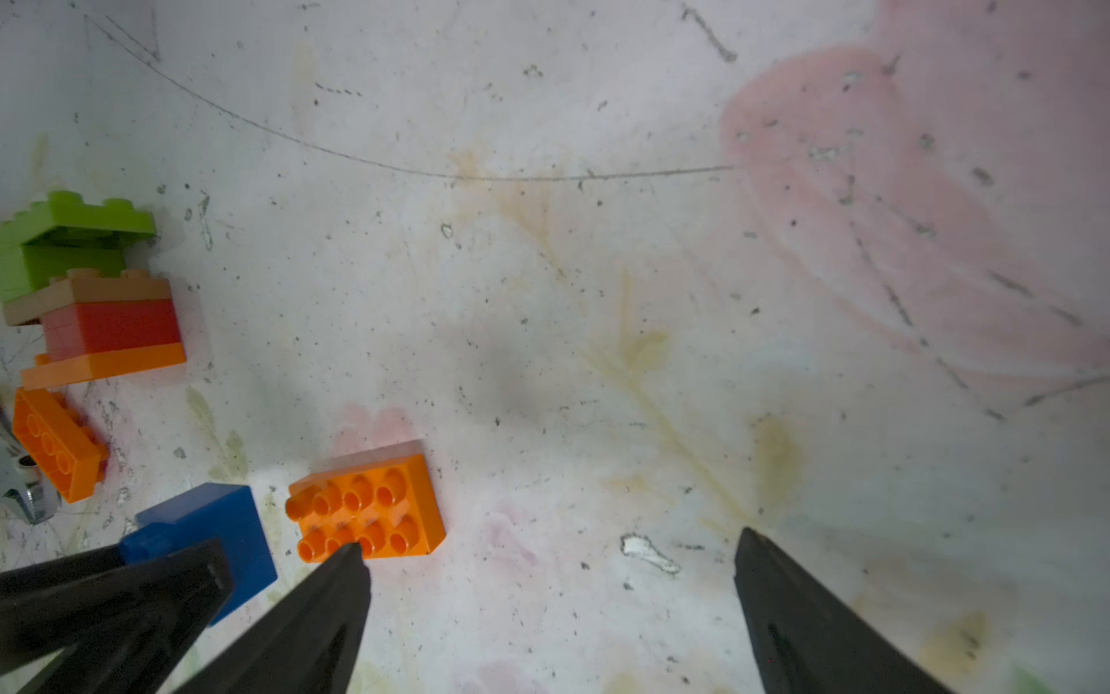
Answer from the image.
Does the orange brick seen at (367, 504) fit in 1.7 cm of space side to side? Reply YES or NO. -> NO
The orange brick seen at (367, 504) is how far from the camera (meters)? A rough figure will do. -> 0.14 m
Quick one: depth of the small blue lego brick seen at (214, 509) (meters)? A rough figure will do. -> 0.12 m
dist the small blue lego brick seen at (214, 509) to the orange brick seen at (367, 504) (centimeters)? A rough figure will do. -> 4 cm
